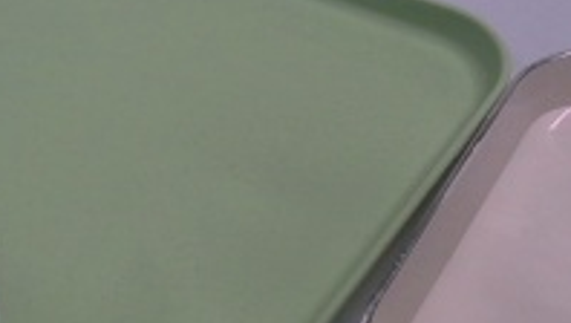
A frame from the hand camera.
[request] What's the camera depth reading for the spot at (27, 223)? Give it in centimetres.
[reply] About 19.7 centimetres.
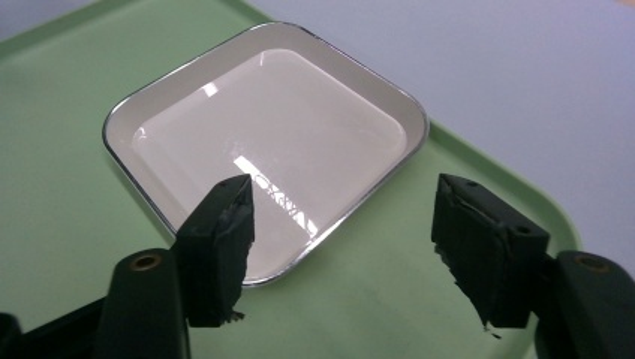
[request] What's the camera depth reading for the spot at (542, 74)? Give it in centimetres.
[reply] About 23.0 centimetres.
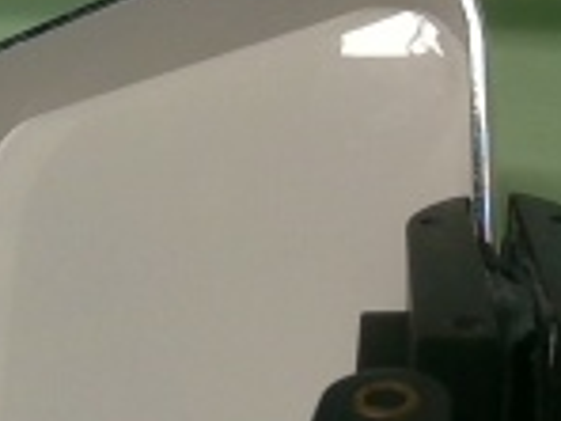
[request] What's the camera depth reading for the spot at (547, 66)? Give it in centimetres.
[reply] About 16.1 centimetres.
